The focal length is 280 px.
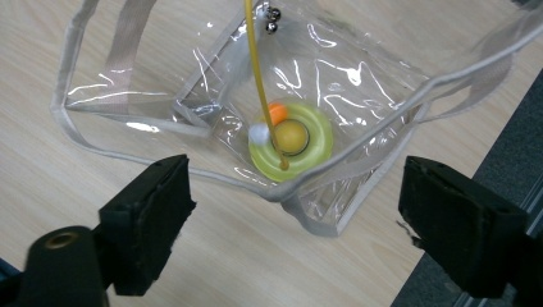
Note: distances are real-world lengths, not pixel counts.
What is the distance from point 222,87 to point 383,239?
0.264m

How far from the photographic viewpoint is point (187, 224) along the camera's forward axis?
1.064 ft

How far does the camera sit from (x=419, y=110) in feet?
1.087

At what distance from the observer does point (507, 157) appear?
39.44 inches

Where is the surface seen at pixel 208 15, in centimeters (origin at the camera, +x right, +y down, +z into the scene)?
(-7.5, -16.7, 33.4)

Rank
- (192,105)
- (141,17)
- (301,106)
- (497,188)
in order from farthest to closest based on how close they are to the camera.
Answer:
(497,188) > (192,105) > (301,106) > (141,17)

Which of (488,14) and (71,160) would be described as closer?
(71,160)

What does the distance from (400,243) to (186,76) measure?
1.063ft

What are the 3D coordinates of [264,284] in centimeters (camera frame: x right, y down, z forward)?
(-0.7, 15.3, 32.4)

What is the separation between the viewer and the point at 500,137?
3.299ft

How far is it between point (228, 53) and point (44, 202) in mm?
278

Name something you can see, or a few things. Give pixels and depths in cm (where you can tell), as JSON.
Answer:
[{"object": "yellow ball", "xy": [291, 136], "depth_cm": 30.1}, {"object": "thin yellow stick", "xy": [255, 58]}, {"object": "orange ball", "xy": [277, 113], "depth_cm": 30.6}]

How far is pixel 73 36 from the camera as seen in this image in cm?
21.7

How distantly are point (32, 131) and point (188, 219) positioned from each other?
0.211 metres

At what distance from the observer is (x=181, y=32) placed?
0.332m

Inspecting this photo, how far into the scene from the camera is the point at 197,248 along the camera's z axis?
0.323 metres

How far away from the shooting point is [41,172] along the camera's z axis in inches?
12.67

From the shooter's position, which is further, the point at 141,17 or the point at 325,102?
the point at 325,102
